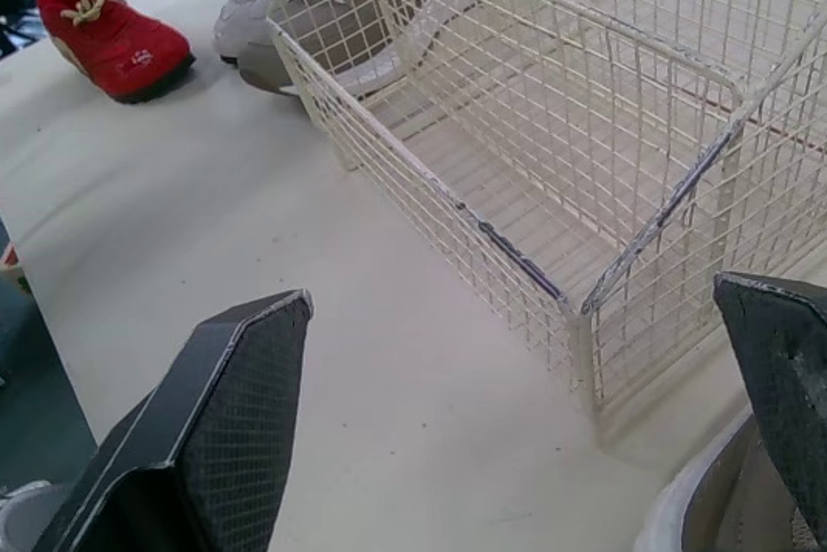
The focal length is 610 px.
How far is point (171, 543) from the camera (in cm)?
6.1
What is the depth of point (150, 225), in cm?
41.1
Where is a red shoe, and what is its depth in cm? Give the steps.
Location: (127, 51)
Opposite edges: (86, 75), (128, 6)
Apparent span = sqrt((128 - 86)**2 + (75 - 6)**2) = 81 px
Actual span ~ 6.6 cm
Depth = focal length * actual span / apparent span = 610 * 6.6 / 81 = 49.7 cm
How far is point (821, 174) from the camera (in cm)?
25.4
